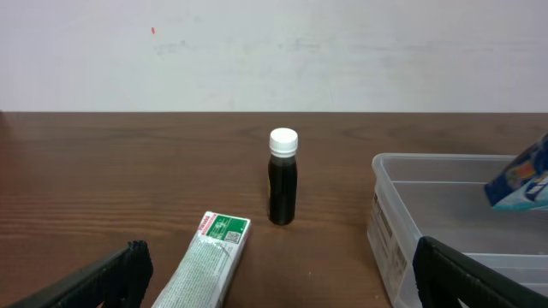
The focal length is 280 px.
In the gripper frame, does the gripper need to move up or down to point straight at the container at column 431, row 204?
Down

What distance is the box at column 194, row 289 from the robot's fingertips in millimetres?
171 mm

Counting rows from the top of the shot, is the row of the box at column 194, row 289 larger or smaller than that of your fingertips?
Larger

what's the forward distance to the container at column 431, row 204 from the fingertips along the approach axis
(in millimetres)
181 mm

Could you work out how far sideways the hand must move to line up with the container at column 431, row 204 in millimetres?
Right: 172 mm

